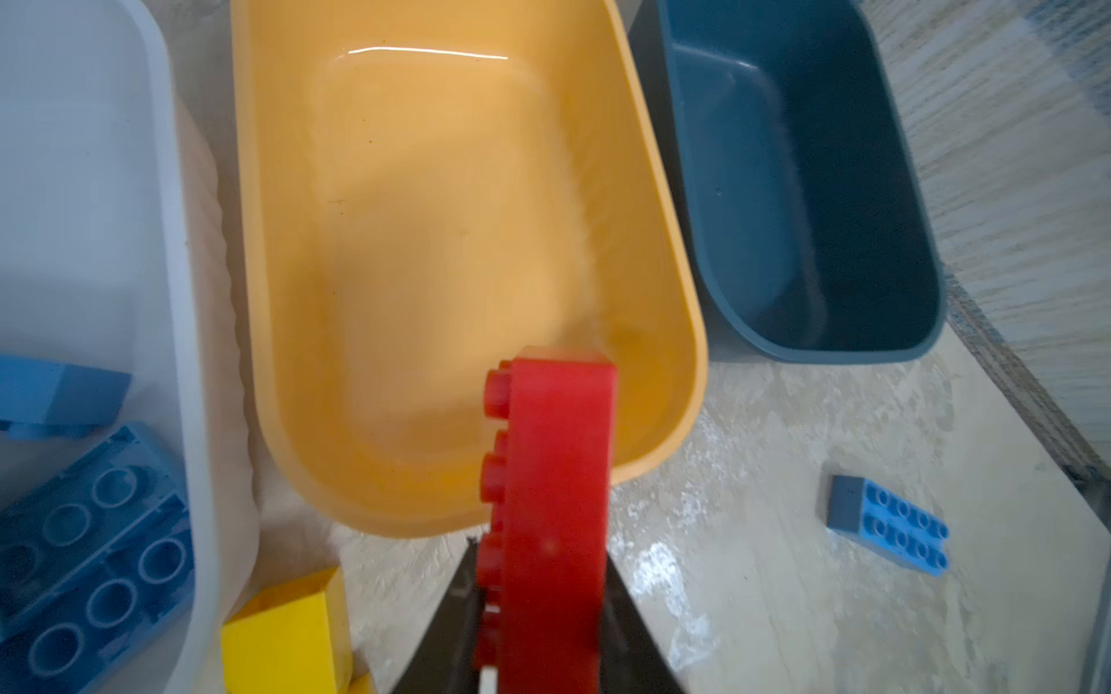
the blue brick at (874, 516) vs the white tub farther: blue brick
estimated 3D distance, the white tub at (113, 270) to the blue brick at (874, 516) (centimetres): 40
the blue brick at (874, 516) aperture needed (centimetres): 4
